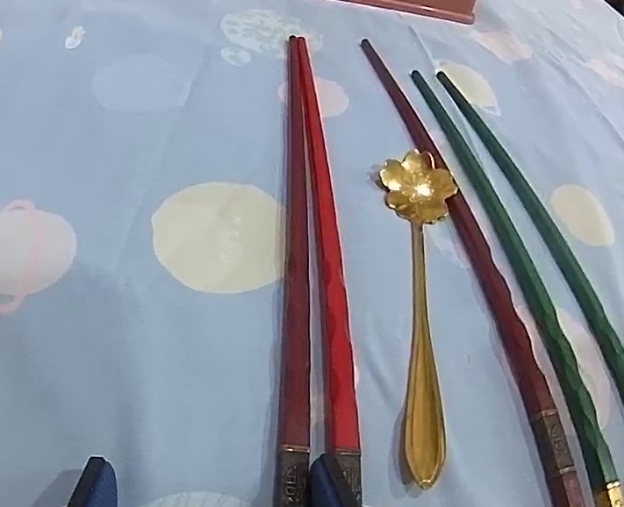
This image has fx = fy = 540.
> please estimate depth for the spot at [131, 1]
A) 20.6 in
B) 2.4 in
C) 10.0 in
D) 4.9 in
C) 10.0 in
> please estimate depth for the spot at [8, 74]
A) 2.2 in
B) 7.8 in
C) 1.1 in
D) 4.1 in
B) 7.8 in
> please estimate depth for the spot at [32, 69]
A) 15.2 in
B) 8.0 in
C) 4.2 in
B) 8.0 in
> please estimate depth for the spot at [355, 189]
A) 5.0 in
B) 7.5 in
B) 7.5 in
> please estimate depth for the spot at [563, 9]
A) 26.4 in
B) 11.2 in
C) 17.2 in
C) 17.2 in
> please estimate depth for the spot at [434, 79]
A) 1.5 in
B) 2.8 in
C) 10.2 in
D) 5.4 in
C) 10.2 in
